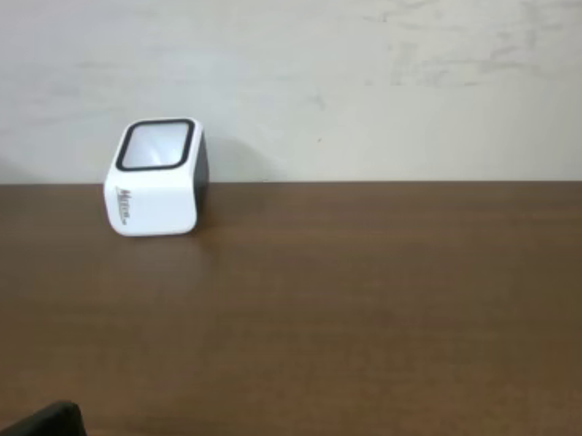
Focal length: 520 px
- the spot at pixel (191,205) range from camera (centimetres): 52.8
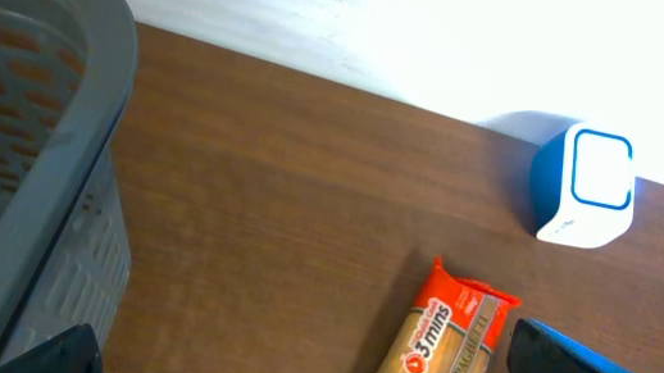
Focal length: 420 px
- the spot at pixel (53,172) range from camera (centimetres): 13.9
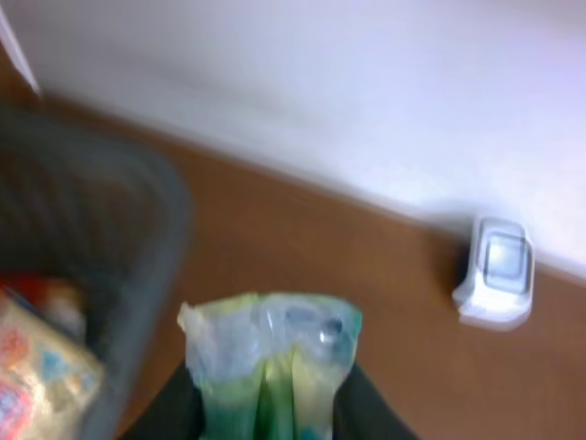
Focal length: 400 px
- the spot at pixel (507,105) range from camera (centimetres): 49.0
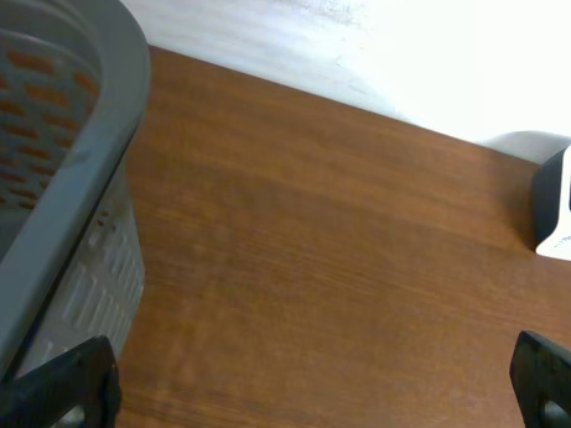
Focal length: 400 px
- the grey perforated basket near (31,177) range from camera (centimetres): 35.8
